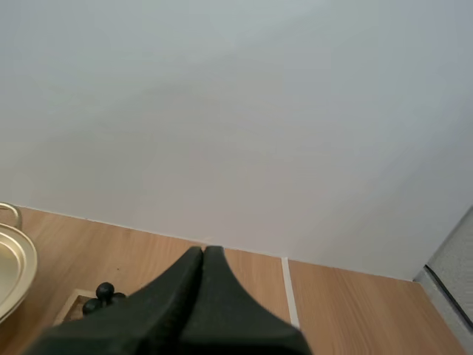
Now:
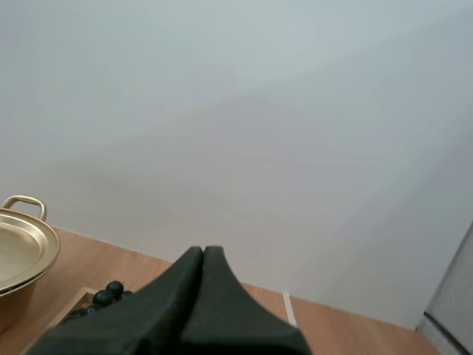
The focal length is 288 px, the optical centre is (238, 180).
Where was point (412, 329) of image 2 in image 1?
[410, 280]
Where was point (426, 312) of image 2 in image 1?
[426, 265]
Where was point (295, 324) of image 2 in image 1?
[292, 292]
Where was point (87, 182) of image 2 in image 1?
[63, 166]
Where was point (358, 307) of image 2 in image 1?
[356, 265]
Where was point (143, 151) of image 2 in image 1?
[115, 130]
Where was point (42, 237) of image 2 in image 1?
[19, 249]
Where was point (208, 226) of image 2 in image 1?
[199, 202]
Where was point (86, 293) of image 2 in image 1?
[79, 296]
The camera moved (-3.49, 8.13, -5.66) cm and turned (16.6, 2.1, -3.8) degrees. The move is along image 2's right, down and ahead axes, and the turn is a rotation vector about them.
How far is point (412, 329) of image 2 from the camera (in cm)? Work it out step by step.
Match in image 1: (410, 280)
Lens distortion: small
Without the rotation = (410, 280) rotated by (-16.6, -2.1, 3.8) degrees = (412, 397)
Parallax in y = 397 − 329 = 68 px
Pixels from centre = 397 − 180 = 217 px
Depth = (focal length × move down − pixels from centre × move ahead) / parallax = (288 × 8.13 − 217 × (-5.66)) / 68 = (2341.44 − (-1228.22)) / 68 = 3569.66 / 68 = 52.5 cm
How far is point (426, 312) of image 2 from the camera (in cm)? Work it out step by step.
Match in image 1: (426, 265)
Lens distortion: small
Without the rotation = (426, 265) rotated by (-16.6, -2.1, 3.8) degrees = (428, 378)
Parallax in y = 378 − 312 = 66 px
Pixels from centre = 378 − 180 = 198 px
Depth = (focal length × move down − pixels from centre × move ahead) / parallax = (288 × 8.13 − 198 × (-5.66)) / 66 = (2341.44 − (-1120.68)) / 66 = 3462.12 / 66 = 52.5 cm
